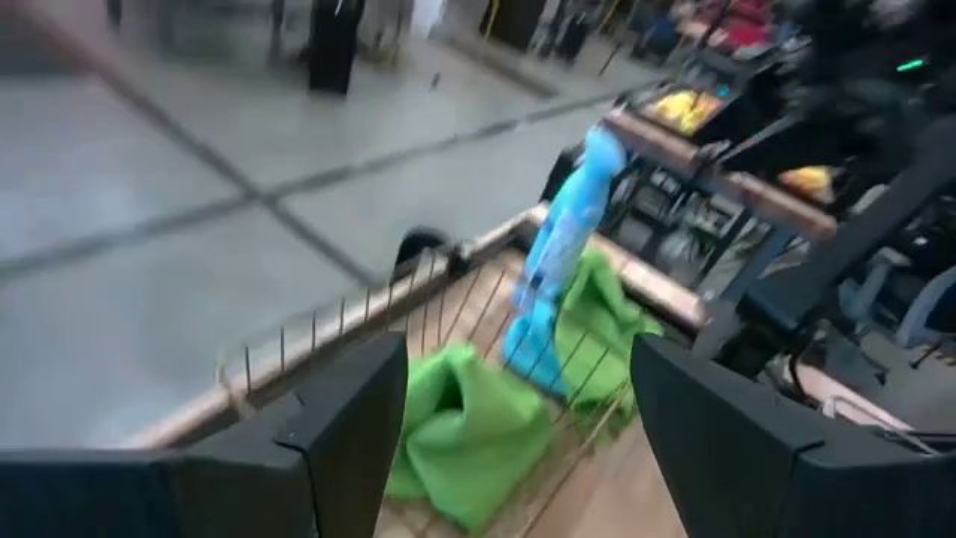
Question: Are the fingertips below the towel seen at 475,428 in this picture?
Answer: No.

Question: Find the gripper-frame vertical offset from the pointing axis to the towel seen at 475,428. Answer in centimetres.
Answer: Go 17.9 cm down.

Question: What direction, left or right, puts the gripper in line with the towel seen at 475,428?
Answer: Left for the towel seen at 475,428.

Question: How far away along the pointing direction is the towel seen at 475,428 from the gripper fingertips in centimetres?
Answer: About 20.7 cm, forward only.

